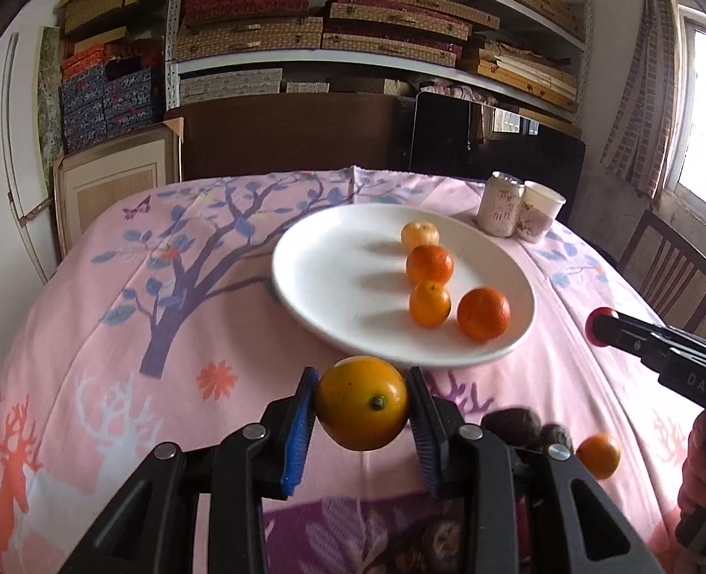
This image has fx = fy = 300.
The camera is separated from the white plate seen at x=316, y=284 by 11in.
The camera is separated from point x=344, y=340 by 8in.
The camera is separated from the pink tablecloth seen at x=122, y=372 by 7in.
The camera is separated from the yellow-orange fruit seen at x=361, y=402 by 4in.
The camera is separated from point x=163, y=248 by 13in.
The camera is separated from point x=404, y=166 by 44in.
